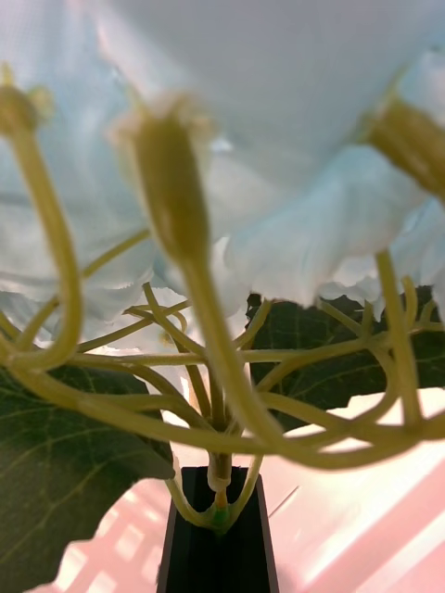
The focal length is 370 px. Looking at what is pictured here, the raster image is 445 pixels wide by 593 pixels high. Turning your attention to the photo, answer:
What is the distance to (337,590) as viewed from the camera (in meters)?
0.27

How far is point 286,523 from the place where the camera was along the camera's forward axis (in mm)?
262

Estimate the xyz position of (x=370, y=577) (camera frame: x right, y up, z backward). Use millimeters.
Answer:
(109, -204, -261)

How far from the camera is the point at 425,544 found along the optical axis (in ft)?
0.81

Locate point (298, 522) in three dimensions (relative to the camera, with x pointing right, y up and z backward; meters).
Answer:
(0.056, -0.163, -0.260)

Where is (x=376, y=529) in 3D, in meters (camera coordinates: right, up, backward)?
(0.109, -0.162, -0.250)

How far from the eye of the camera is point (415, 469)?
0.780 feet

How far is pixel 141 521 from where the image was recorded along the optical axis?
0.27 meters

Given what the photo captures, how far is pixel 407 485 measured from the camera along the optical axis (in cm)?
24.0

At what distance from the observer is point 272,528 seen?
265 mm

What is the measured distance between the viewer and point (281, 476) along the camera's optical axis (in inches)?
10.16

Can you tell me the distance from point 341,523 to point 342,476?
0.04 metres

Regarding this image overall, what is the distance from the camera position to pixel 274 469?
260 mm
